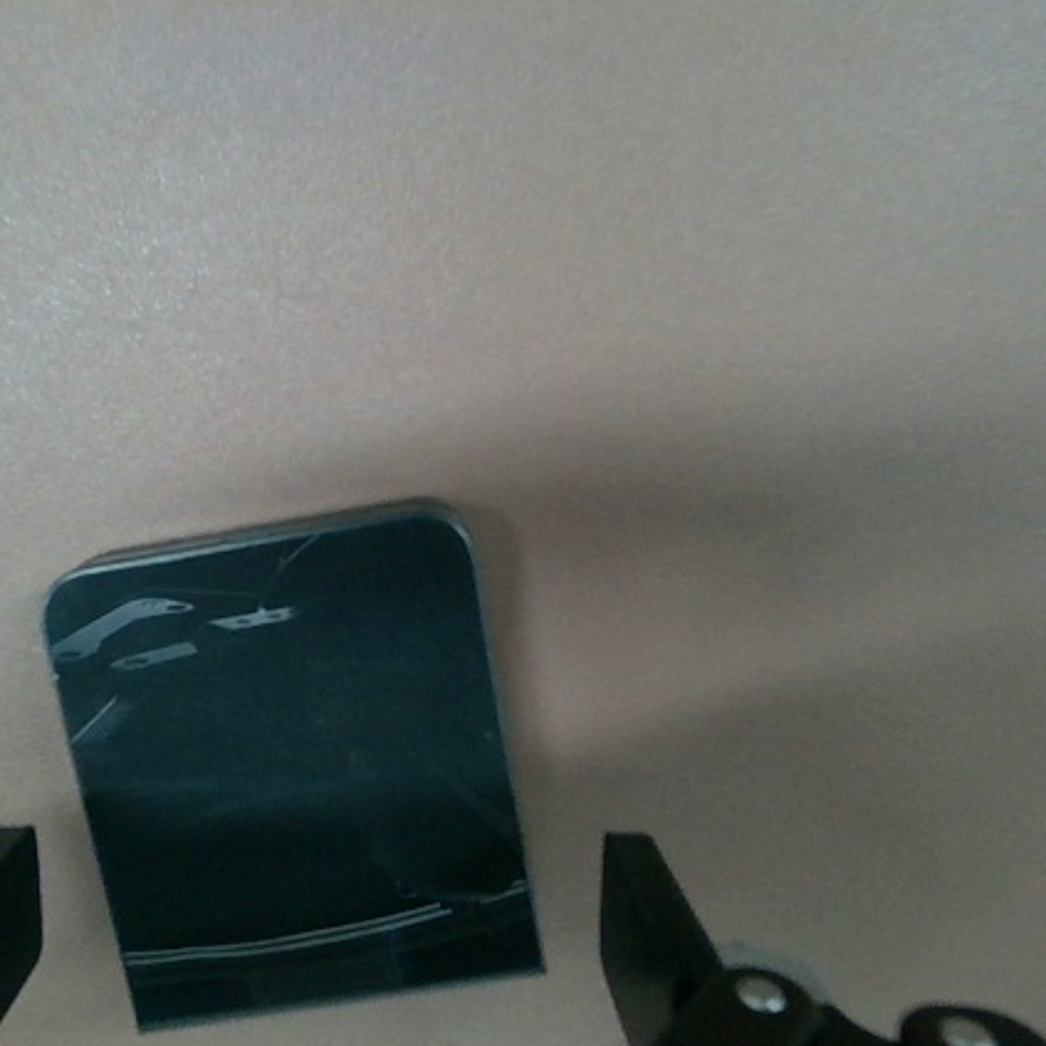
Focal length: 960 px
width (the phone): 7 cm
